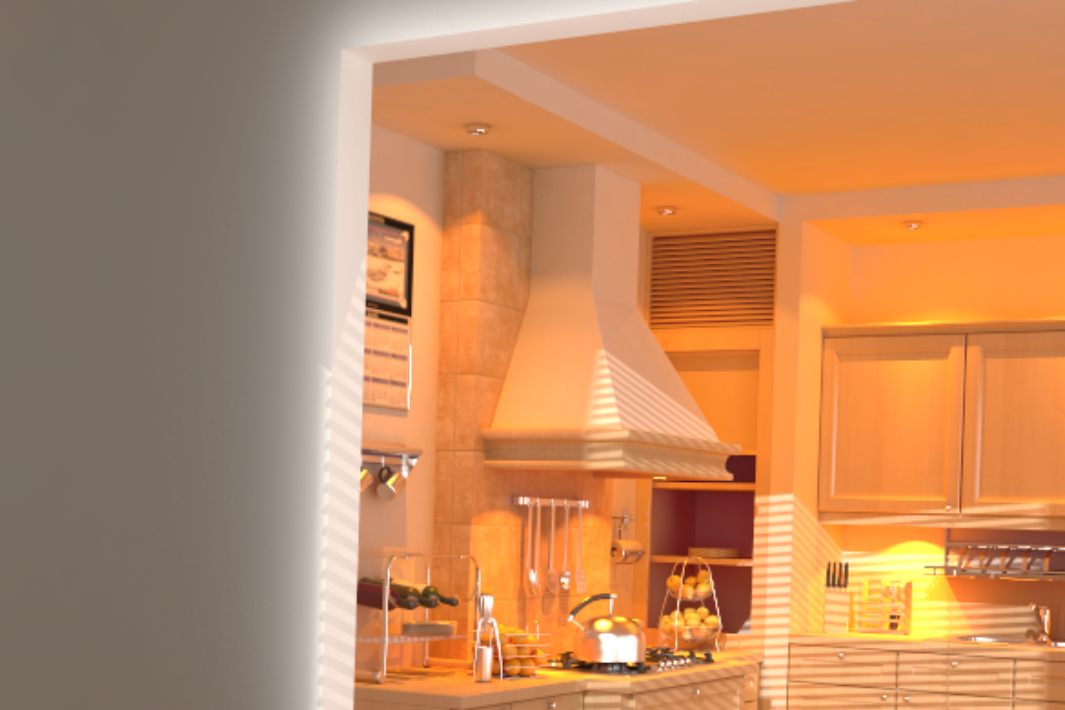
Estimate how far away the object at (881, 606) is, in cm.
668.5
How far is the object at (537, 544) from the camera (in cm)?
567.2
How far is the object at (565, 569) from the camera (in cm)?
585.2
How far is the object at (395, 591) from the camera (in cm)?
498.6
